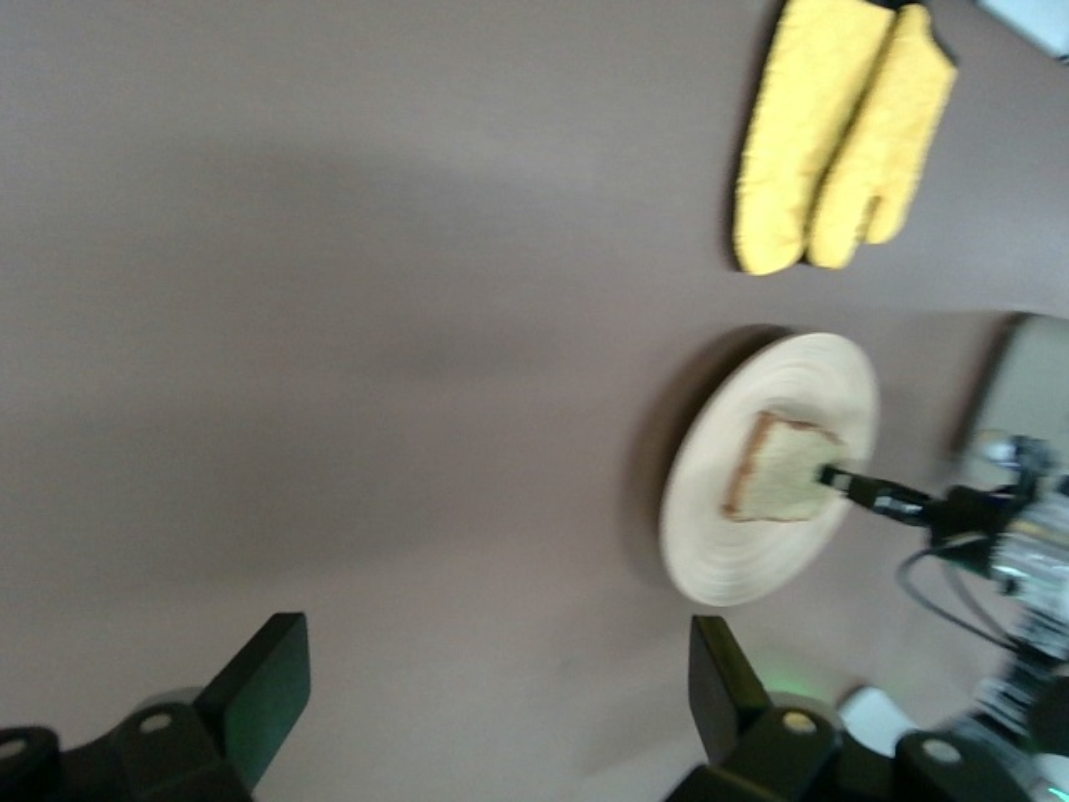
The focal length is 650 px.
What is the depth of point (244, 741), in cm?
11.9
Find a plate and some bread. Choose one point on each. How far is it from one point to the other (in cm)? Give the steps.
Plate: pixel (810, 376), depth ≈ 66.8 cm
Bread: pixel (774, 483), depth ≈ 69.3 cm
Gap across the image ≈ 11.7 cm
Depth gap = 69.3 − 66.8 = 2.5 cm
Distance = √(gap across the image² + depth gap²) = √(11.7² + 2.5²) = 12.0 cm
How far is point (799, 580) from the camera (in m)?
0.85
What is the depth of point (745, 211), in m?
0.54
